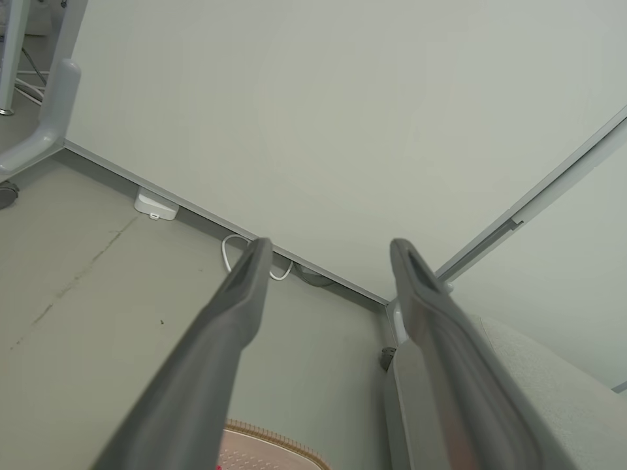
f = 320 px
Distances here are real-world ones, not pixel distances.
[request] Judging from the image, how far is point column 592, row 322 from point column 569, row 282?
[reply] about 24.4 centimeters
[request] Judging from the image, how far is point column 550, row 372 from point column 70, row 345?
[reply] about 82.7 centimeters
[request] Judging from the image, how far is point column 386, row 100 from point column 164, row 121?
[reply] about 45.4 centimeters
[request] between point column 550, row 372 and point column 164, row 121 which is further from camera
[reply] point column 164, row 121
